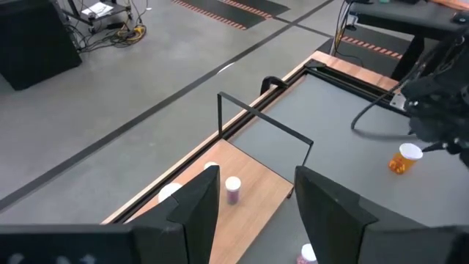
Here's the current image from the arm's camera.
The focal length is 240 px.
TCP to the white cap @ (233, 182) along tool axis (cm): 27.1
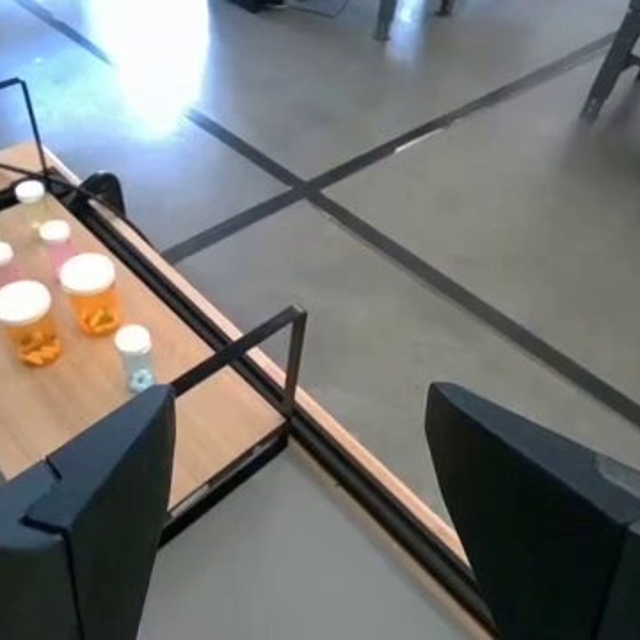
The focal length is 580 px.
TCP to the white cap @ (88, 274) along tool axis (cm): 36.8
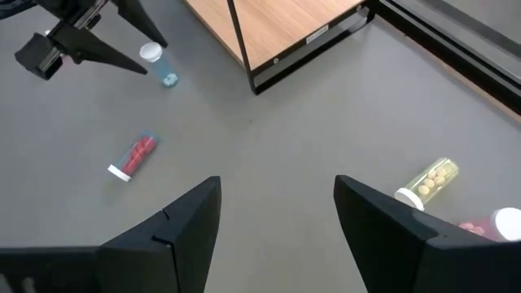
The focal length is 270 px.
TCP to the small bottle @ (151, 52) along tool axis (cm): 23.9
